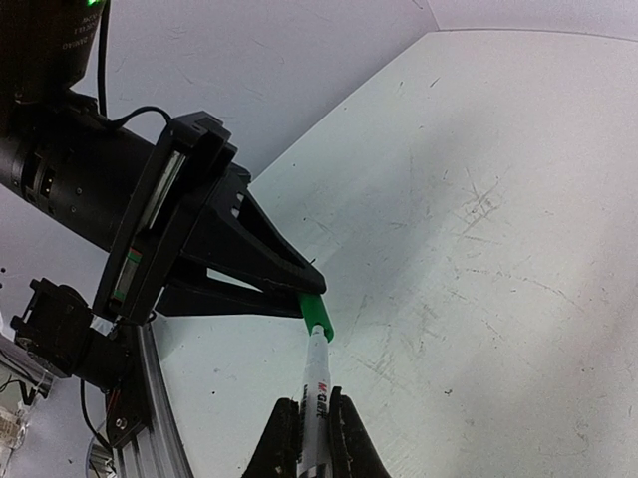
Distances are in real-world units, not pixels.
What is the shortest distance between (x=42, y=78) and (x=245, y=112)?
43.2 cm

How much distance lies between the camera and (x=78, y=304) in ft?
1.005

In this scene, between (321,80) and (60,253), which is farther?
(321,80)

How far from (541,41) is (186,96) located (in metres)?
0.526

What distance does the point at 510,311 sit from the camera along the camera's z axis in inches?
7.79

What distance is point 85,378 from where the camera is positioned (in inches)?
12.33

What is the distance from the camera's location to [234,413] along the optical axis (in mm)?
264

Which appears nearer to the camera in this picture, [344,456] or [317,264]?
[344,456]

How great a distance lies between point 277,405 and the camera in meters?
0.085

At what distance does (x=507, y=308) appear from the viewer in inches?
7.88

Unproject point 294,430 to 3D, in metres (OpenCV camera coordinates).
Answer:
(-0.005, 0.050, 0.081)

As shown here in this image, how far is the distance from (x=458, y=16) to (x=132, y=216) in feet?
2.298

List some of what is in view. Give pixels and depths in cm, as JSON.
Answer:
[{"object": "marker", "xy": [314, 383], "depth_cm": 10.1}, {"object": "green cap", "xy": [317, 316], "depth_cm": 15.9}]

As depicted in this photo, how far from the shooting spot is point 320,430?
80 millimetres

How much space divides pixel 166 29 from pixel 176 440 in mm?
510

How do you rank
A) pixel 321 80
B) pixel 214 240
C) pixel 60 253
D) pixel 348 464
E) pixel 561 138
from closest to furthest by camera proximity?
pixel 348 464, pixel 214 240, pixel 561 138, pixel 60 253, pixel 321 80

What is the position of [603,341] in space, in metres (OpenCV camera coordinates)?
(0.173, 0.059, 0.148)

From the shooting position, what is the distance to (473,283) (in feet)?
0.744
